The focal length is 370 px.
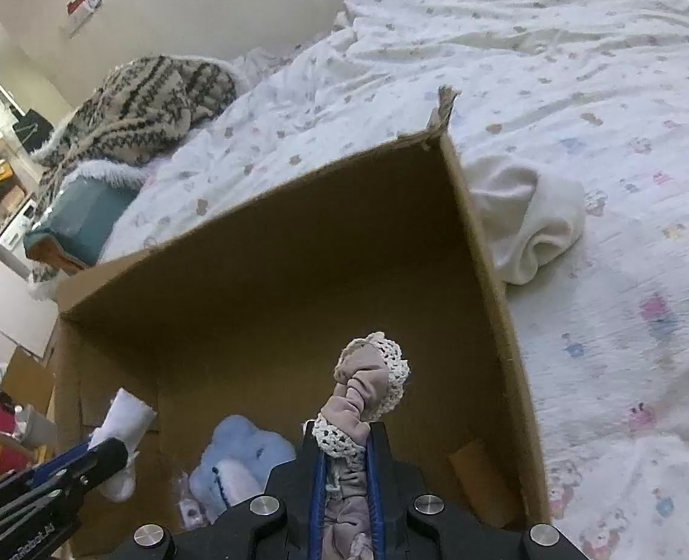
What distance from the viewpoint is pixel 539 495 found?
0.088 m

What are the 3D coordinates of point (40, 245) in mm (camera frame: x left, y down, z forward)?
(471, -78, 443)

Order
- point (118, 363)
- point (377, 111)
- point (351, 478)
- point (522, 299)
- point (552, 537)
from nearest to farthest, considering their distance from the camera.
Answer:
point (552, 537) < point (351, 478) < point (522, 299) < point (118, 363) < point (377, 111)

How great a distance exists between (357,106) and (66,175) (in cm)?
55.2

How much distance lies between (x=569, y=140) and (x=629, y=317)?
8.16 inches

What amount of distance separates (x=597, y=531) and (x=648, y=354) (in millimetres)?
111

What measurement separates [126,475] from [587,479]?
0.261 m

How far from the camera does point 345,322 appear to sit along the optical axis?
0.789 ft

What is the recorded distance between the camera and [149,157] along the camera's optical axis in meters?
0.687

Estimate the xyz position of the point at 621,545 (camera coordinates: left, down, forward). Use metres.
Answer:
(-0.140, 0.123, 0.110)

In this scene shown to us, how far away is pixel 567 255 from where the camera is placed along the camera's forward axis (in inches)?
9.38

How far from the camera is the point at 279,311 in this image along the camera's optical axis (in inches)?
10.37

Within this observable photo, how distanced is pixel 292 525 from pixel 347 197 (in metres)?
0.138

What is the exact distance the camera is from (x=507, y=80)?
473mm

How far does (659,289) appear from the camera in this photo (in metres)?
0.183

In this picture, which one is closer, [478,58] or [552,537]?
[552,537]

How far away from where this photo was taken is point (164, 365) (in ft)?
0.966

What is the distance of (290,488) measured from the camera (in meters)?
0.081

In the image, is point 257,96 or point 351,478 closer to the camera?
point 351,478

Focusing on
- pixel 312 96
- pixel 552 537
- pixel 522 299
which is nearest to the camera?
pixel 552 537

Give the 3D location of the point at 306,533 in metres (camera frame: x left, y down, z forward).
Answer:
(0.008, 0.053, 0.065)

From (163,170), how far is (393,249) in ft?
1.908

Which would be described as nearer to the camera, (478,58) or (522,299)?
(522,299)
